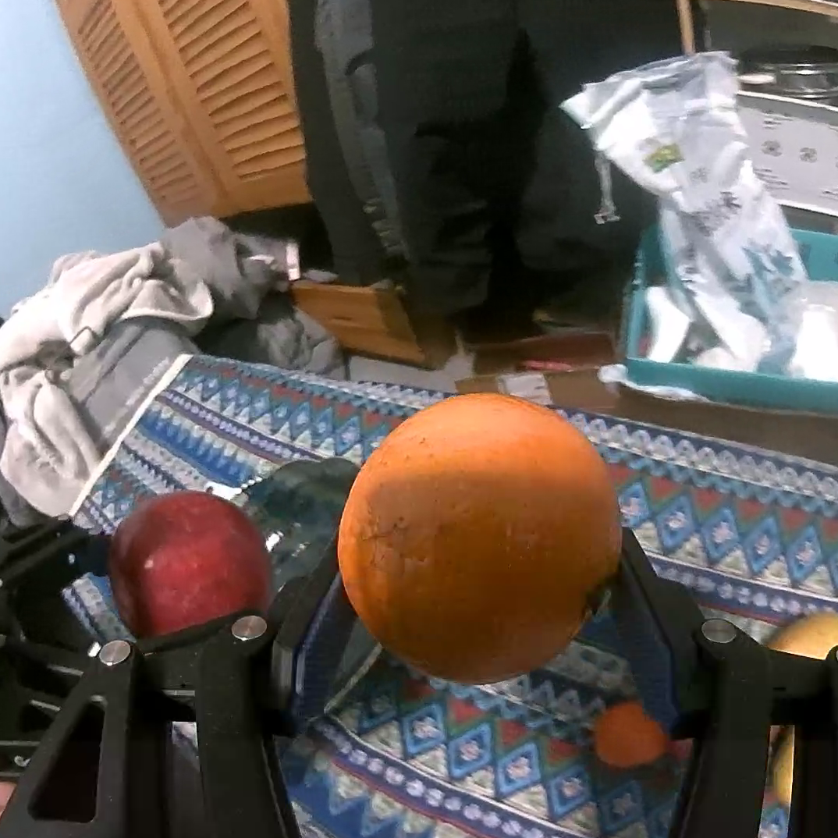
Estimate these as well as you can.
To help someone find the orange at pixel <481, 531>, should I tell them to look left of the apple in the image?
No.
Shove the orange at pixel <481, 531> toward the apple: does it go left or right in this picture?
Left.
